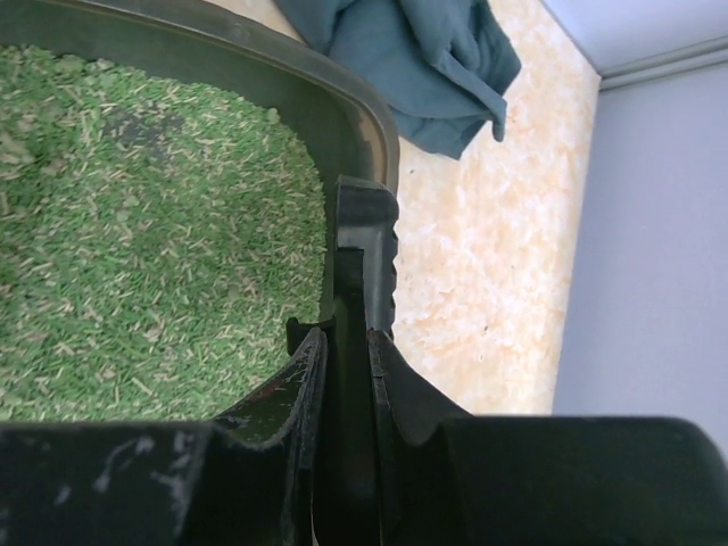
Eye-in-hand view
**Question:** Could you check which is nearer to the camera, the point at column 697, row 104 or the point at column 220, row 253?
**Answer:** the point at column 220, row 253

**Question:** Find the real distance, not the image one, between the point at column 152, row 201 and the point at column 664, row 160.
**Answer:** about 27.6 inches

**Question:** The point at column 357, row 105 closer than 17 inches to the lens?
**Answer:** yep

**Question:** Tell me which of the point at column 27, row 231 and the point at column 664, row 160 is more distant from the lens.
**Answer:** the point at column 664, row 160

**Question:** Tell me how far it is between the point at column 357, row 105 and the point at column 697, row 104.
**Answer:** about 25.3 inches

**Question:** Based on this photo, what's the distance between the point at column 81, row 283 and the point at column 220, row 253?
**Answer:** about 3.1 inches

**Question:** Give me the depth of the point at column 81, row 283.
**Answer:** about 9.4 inches

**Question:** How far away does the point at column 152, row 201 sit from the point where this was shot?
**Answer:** about 10.6 inches

